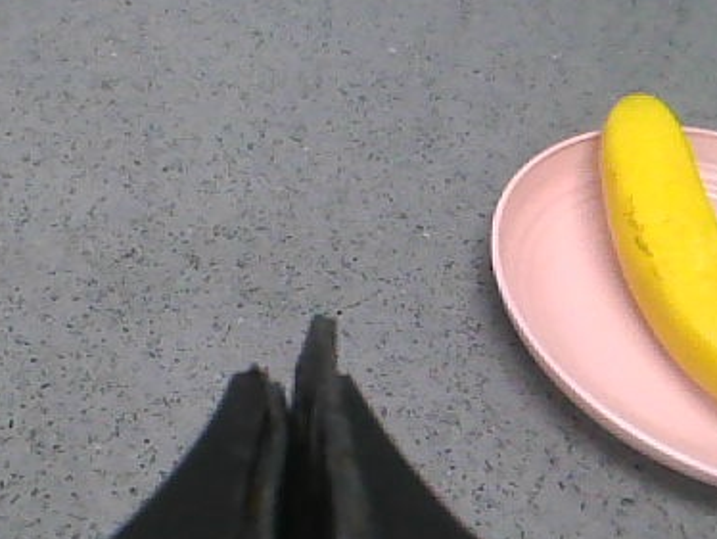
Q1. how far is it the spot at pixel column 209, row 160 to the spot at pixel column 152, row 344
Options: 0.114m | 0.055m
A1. 0.114m

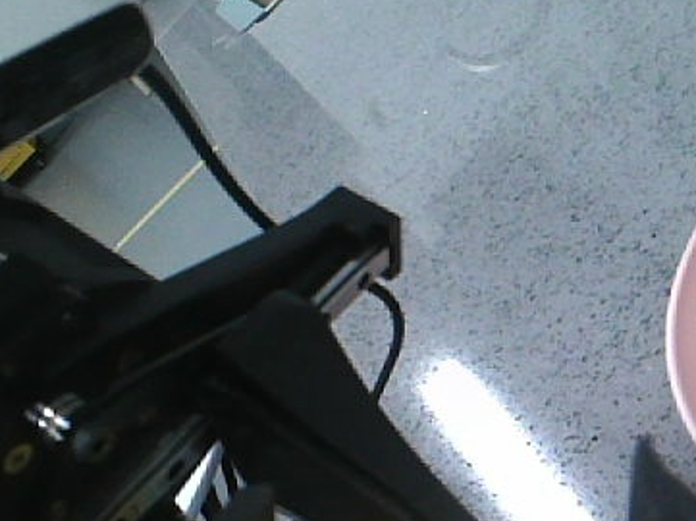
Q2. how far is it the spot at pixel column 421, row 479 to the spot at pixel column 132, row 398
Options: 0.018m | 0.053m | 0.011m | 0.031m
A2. 0.053m

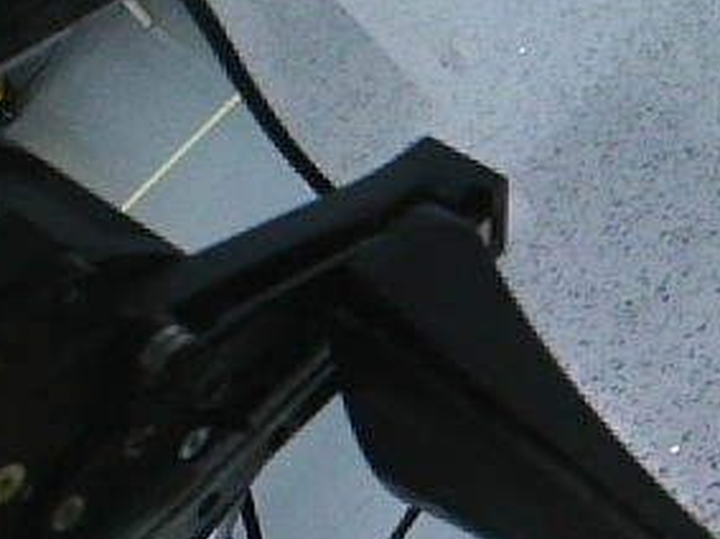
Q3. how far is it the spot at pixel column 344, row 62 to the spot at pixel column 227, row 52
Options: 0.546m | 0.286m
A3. 0.546m

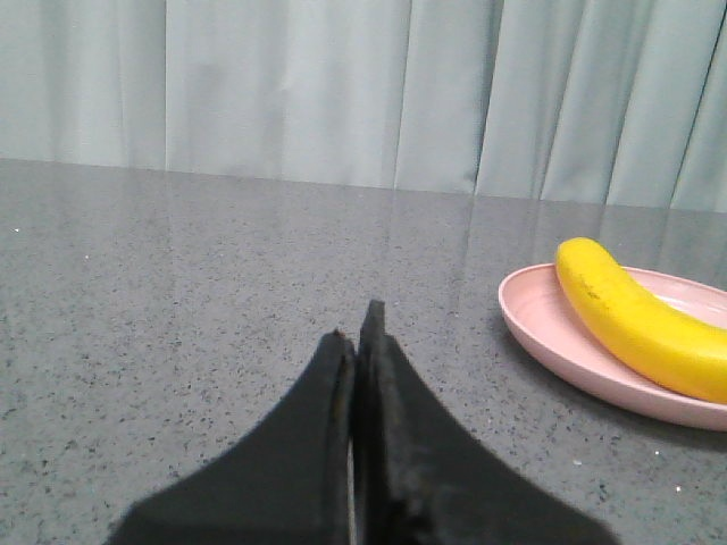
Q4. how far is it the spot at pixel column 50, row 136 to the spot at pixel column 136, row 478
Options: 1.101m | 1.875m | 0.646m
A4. 0.646m

